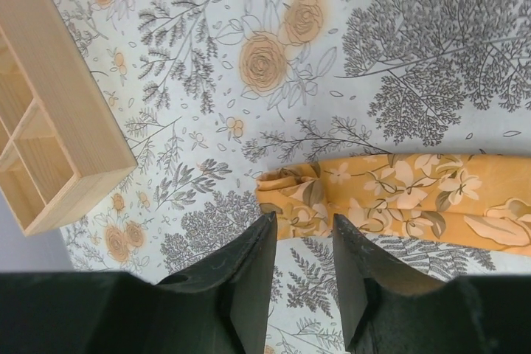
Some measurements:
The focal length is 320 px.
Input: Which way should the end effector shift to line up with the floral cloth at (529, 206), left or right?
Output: right
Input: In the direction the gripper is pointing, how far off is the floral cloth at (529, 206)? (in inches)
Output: 0.4 in
